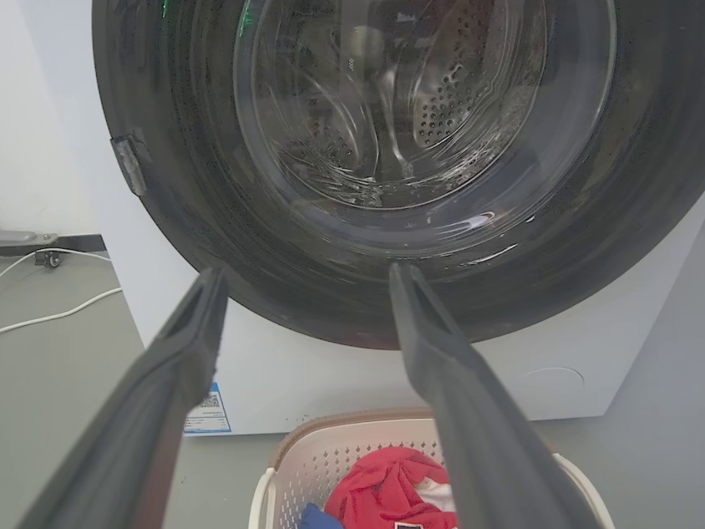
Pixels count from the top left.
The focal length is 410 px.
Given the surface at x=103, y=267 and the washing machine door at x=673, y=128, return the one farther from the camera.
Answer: The surface at x=103, y=267 is farther.
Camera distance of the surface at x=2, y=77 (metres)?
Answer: 0.796 m.
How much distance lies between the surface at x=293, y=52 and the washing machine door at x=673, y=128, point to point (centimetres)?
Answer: My estimate is 30.8 cm.
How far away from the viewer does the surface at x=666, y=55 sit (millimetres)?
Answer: I'd estimate 295 mm.
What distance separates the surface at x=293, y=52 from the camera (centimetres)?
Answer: 33.8 cm.
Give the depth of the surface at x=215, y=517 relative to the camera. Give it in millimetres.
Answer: 514 mm, roughly.
